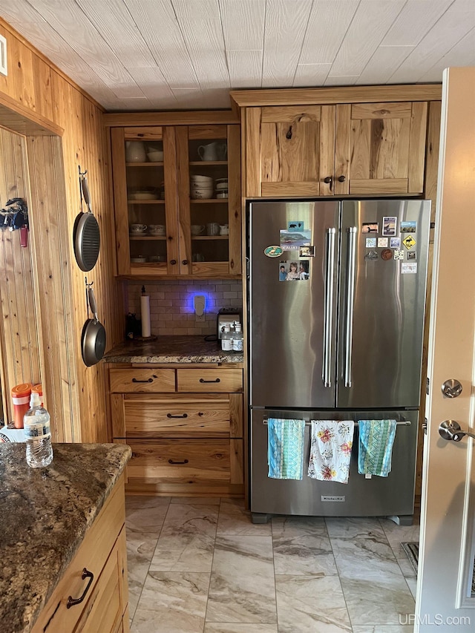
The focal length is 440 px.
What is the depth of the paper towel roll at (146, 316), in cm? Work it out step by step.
Opposite edges: (144, 295), (146, 337)
Physical span ≈ 29.6 cm
Span in the image = √((146 − 144)² + (337 − 295)²) = 42 px
Distance = focal length × physical span / span in the image = 440 × 29.6 / 42 = 310.1 cm
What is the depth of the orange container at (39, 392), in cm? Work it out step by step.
Opposite edges: (38, 383), (41, 406)
Physical span ≈ 7.7 cm
Span in the image = √((41 − 38)² + (406 − 383)²) = 23 px
Distance = focal length × physical span / span in the image = 440 × 7.7 / 23 = 147.3 cm
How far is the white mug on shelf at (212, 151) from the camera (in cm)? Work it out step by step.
Opposite edges: (197, 151), (227, 151)
Physical span ≈ 18.6 cm
Span in the image = 227 − 197 = 30 px
Distance = focal length × physical span / span in the image = 440 × 18.6 / 30 = 272.8 cm
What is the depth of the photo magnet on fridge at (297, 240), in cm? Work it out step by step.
Opposite edges: (279, 239), (311, 239)
Physical span ≈ 16.7 cm
Span in the image = 311 − 279 = 32 px
Distance = focal length × physical span / span in the image = 440 × 16.7 / 32 = 229.6 cm
